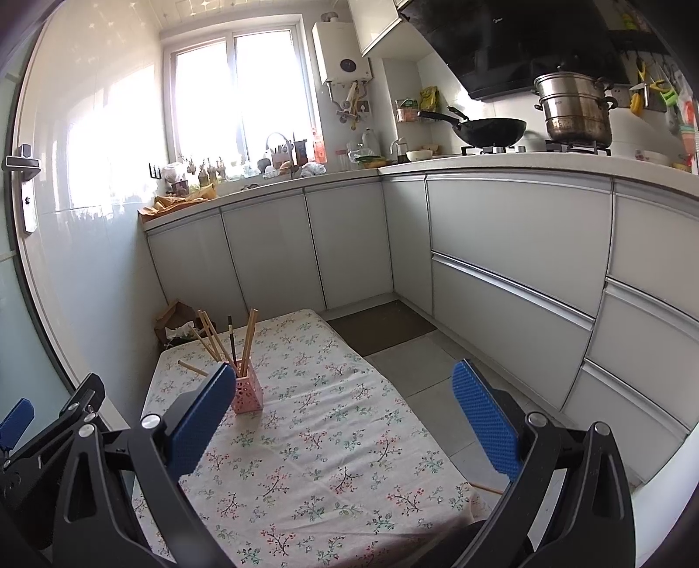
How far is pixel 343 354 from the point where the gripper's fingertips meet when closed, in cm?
57.8

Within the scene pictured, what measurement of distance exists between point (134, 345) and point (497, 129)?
1.533 metres

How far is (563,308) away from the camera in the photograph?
20.48 inches

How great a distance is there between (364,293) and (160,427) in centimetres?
142.8

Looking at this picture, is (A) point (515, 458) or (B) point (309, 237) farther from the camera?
(B) point (309, 237)

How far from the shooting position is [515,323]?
709 mm

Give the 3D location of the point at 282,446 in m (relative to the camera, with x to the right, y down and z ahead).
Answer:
(-0.116, 0.294, 0.433)

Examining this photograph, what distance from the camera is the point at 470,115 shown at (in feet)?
3.767

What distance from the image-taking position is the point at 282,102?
155.6 centimetres

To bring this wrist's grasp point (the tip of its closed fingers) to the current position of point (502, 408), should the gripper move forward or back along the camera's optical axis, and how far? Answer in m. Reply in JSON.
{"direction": "back", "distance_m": 0.055}

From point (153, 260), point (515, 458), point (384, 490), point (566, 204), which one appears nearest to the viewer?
point (515, 458)

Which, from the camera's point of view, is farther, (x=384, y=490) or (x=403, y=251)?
(x=403, y=251)

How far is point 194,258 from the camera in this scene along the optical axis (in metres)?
1.115

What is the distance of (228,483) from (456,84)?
1.910m

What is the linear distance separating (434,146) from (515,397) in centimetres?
148.5

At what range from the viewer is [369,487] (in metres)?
0.333

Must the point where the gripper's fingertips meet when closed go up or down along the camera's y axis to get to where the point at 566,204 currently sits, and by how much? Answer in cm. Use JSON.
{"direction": "up", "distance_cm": 23.1}

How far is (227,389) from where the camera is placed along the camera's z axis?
9.9cm

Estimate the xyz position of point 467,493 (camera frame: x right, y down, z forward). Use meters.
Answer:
(0.181, 0.300, 0.280)

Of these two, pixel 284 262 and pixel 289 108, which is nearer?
pixel 284 262

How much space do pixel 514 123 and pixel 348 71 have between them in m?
1.210

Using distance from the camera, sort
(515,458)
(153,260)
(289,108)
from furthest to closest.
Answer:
(289,108)
(153,260)
(515,458)

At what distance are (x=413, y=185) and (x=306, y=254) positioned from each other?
59.9 cm

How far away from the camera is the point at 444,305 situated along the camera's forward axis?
42.79 inches

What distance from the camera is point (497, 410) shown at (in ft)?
0.243

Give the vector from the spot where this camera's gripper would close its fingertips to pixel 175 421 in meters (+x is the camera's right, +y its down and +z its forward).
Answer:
(-0.056, 0.006, -0.062)

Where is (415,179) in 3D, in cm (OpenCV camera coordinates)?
(28.9, -44.9, 101.0)
